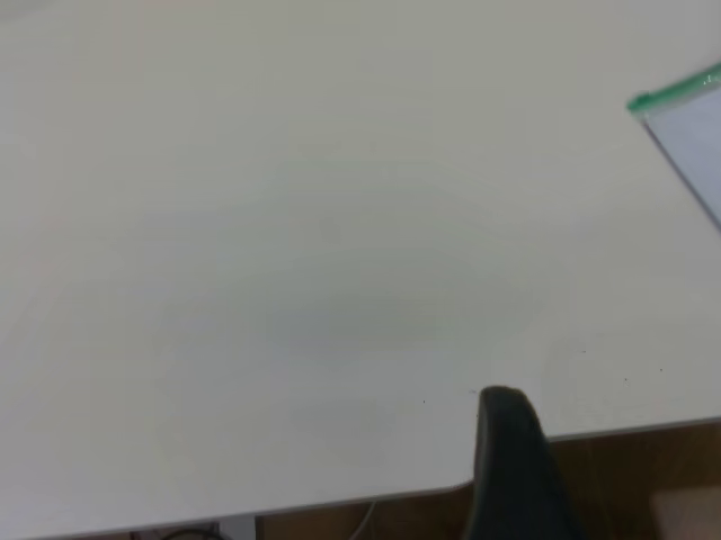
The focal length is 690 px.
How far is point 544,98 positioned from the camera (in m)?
0.599

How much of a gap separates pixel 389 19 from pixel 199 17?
0.175 metres

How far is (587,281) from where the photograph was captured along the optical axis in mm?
527

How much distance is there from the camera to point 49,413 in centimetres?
48.9

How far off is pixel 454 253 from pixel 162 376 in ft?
0.777

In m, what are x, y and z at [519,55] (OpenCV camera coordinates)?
(0.135, -0.199, 0.619)

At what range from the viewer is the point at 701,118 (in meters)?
0.582

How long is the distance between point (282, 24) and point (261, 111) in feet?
0.327

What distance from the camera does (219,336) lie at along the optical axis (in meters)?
0.512

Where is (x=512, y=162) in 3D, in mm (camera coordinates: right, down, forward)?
(119, -96, 573)

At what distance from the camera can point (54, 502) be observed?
1.523 feet

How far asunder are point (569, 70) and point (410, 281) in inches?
9.81

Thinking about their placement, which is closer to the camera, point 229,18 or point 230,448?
point 230,448

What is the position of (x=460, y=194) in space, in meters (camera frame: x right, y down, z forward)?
(0.075, -0.069, 0.562)

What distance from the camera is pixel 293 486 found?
18.35 inches

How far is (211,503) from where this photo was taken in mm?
462

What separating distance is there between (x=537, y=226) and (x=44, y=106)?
1.418 feet

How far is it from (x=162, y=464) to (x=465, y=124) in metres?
0.361

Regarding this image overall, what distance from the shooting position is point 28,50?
2.070 ft
